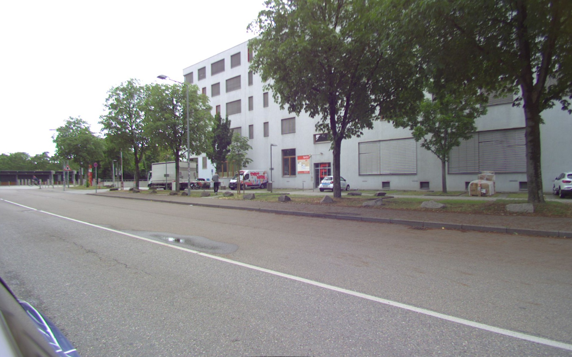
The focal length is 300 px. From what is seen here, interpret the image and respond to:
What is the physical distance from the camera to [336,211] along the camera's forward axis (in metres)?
11.9

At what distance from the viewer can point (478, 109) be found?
21128 millimetres

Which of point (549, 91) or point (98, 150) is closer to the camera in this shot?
point (549, 91)

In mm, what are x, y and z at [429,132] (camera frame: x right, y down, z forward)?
(11022, -3283, 22113)

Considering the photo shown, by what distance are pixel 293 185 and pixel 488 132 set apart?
2058cm

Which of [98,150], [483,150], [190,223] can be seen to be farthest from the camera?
[98,150]

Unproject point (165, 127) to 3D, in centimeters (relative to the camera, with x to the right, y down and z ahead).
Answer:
(-962, -399, 2454)

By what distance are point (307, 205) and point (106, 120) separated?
2483 cm

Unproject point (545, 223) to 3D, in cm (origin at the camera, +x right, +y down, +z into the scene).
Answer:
(692, 117, 780)

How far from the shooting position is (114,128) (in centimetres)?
2956

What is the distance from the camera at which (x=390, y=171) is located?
29.4m

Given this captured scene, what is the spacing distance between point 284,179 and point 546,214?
29932mm

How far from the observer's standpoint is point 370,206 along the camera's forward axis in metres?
12.8

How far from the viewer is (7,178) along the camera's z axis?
220 ft

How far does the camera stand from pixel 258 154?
40849mm

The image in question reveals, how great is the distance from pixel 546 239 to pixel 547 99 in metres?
6.90

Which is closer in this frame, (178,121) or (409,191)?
(178,121)

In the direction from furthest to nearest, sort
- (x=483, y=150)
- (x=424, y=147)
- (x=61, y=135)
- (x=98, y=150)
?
(x=61, y=135) > (x=98, y=150) > (x=424, y=147) > (x=483, y=150)

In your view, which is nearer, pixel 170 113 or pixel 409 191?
pixel 170 113

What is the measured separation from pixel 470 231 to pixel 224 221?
24.6 ft

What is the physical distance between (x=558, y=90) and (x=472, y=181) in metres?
15.8

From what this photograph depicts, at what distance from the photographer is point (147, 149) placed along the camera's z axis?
30.3 m

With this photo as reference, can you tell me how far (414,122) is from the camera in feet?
81.7
